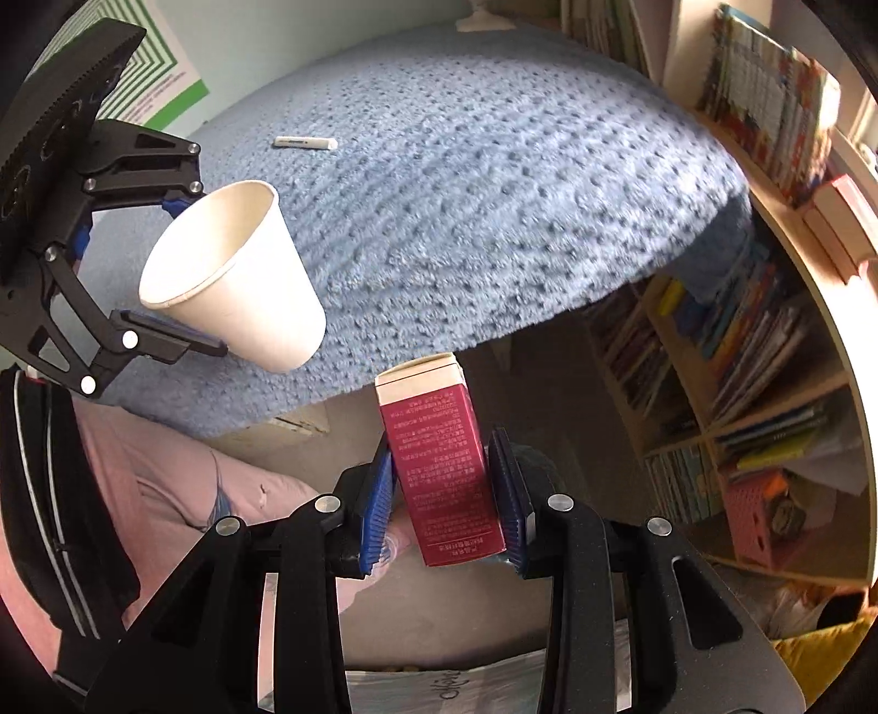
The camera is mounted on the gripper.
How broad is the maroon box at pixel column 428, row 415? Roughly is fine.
3 cm
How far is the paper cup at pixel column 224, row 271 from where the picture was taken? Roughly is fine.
9 cm
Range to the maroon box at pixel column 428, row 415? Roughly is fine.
11 cm
